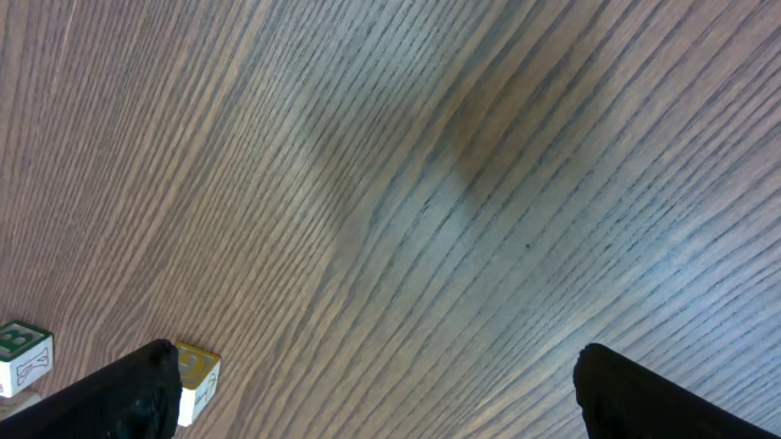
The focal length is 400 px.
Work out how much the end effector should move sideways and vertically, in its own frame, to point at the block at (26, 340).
23.9 cm left and 11.0 cm down

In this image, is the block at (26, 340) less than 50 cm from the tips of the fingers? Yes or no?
yes

